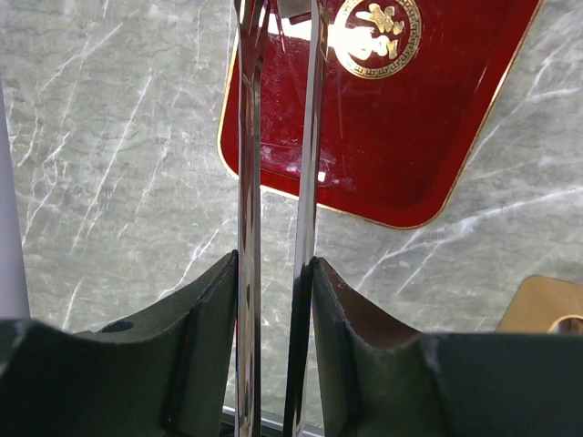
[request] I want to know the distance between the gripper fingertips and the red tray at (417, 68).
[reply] 17.0 centimetres.
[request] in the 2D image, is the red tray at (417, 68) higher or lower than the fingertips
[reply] Higher.
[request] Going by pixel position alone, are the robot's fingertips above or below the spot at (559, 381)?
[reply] Above.
